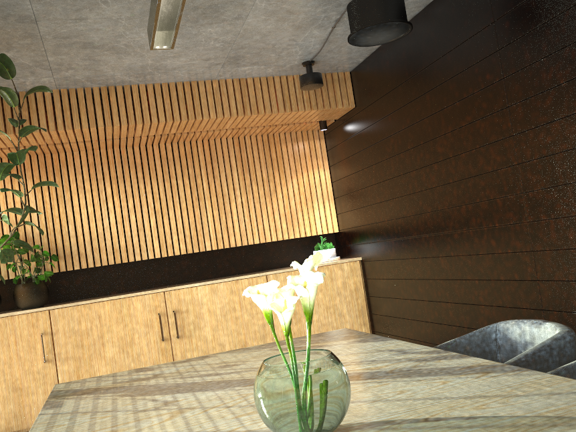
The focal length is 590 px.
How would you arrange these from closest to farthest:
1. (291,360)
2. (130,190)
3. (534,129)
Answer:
(291,360), (534,129), (130,190)

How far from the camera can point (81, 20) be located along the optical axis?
15.1 ft

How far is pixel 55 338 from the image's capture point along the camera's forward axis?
252 inches

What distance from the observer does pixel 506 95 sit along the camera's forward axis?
14.8ft

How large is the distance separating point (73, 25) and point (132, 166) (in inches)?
113

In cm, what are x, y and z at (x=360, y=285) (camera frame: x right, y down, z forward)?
(92, 87, 744)

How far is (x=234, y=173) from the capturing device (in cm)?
775

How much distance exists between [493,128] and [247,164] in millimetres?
3790

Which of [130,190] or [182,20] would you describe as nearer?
[182,20]

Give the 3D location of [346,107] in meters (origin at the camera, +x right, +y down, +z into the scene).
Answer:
(0.69, -1.29, 7.04)

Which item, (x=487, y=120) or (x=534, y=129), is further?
(x=487, y=120)

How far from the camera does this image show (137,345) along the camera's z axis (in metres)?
6.62

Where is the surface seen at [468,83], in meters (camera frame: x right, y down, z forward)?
(1.49, -1.10, 4.92)

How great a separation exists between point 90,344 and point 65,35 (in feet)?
11.0

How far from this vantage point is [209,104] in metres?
6.58

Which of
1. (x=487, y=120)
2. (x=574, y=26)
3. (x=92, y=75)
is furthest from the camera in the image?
(x=92, y=75)

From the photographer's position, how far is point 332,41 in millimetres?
5964

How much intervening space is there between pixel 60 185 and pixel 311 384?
621 cm

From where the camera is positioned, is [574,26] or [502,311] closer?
[574,26]

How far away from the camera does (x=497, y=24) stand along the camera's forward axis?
4.49m

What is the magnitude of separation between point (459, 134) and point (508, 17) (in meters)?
1.09

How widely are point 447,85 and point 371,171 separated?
184 centimetres

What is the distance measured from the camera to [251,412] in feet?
7.07
